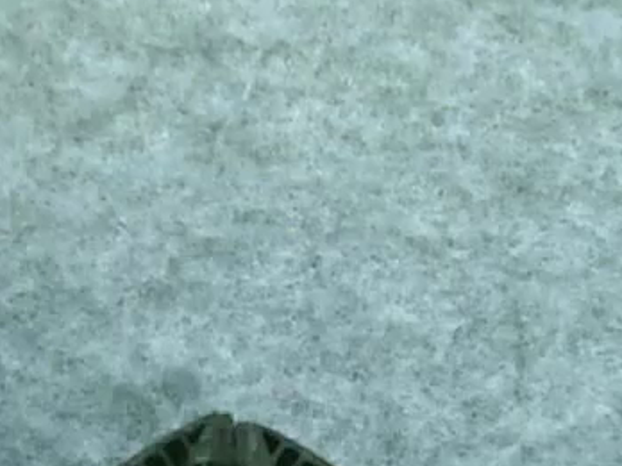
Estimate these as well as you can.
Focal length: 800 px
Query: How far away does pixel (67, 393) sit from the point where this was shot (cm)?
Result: 13.9 centimetres
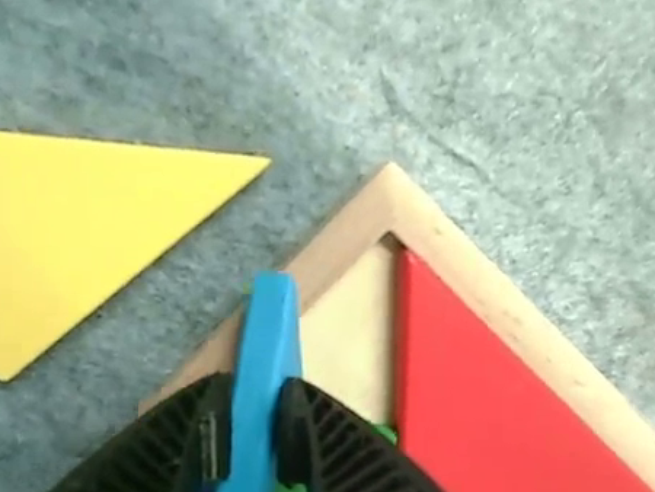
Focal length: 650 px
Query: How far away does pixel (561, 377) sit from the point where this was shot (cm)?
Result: 13.6 centimetres
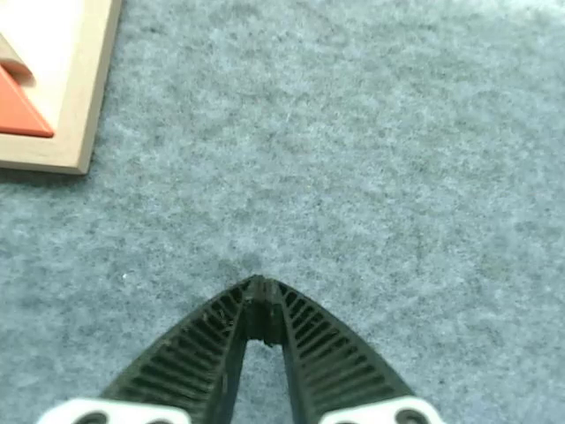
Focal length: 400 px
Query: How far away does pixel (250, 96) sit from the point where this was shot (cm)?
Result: 15.8 centimetres
